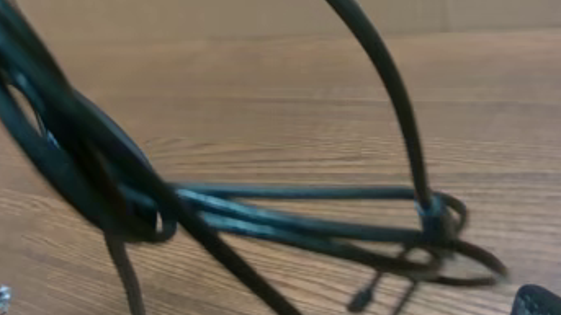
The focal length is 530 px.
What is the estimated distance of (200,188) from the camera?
1.817 ft

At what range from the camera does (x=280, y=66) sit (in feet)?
2.349

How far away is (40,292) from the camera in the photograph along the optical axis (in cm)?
49.2

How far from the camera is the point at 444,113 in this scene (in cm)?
54.9

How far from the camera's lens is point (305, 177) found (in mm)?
527

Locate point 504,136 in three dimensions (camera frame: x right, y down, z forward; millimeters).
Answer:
(207, -21, 502)

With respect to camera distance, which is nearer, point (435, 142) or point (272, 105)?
point (435, 142)

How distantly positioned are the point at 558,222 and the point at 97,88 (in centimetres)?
65.0

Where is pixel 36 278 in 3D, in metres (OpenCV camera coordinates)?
(-0.235, 0.116, 0.508)

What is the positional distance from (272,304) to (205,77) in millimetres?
419

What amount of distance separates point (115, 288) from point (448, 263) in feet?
0.925

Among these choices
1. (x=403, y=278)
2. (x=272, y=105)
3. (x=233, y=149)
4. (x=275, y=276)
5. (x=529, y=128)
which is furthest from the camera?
(x=272, y=105)

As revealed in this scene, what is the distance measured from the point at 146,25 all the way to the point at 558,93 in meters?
0.642

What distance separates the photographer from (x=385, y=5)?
0.694m

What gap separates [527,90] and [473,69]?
0.234 feet

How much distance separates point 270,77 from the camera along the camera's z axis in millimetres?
698

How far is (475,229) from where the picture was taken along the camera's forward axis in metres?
0.429

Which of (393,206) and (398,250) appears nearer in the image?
(398,250)

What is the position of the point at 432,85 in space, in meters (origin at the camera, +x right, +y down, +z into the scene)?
(0.168, -0.081, 0.593)

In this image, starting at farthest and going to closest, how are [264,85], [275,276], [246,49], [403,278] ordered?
[246,49] → [264,85] → [275,276] → [403,278]

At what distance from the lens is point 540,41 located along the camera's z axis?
1.992 ft

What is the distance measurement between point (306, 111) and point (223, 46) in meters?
0.258

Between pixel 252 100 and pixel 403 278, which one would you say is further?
pixel 252 100
